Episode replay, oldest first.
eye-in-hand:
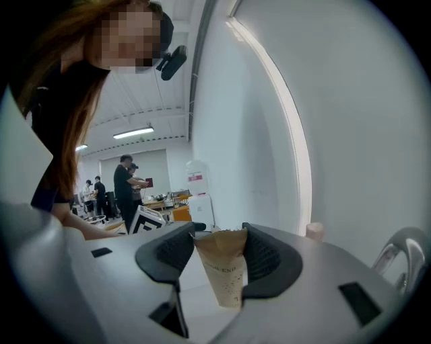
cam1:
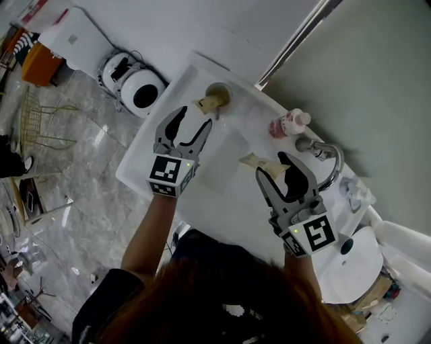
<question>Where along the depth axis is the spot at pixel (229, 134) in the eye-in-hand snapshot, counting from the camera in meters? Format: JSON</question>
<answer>{"value_m": 0.579}</answer>
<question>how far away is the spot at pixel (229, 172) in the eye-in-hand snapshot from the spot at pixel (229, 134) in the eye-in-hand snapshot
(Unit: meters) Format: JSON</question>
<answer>{"value_m": 0.248}</answer>
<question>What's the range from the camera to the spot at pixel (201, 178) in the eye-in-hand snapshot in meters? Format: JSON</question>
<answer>{"value_m": 1.376}</answer>
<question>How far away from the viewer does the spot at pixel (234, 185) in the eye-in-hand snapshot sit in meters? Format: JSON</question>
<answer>{"value_m": 0.621}</answer>
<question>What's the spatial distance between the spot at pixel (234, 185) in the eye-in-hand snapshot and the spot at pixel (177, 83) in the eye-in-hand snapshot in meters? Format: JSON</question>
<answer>{"value_m": 2.244}</answer>
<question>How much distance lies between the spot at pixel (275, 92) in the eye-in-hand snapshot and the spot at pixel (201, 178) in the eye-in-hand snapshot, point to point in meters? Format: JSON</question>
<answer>{"value_m": 1.227}</answer>
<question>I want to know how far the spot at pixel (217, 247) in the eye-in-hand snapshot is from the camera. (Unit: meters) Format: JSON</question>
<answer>{"value_m": 0.090}</answer>
